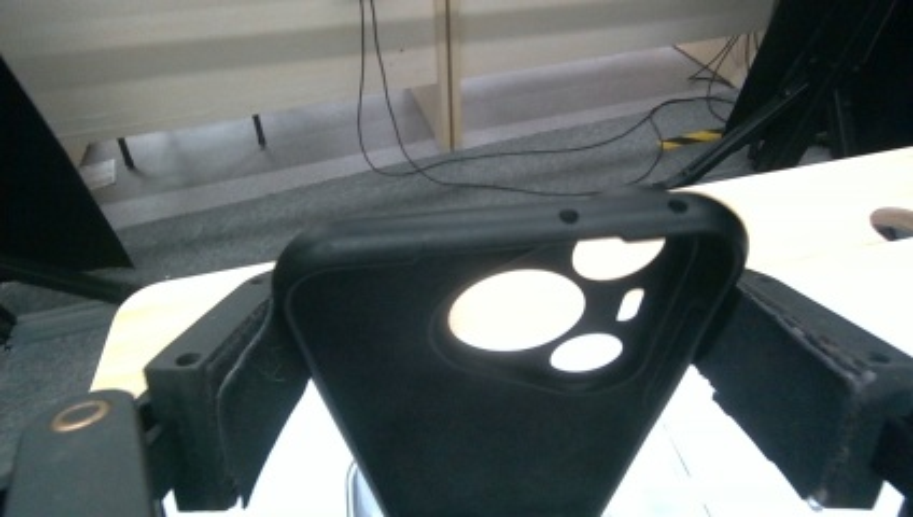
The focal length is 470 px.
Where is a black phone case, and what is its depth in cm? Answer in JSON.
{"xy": [371, 268], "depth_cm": 7.3}
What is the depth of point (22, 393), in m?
1.043
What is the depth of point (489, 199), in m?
1.408
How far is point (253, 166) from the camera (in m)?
1.536
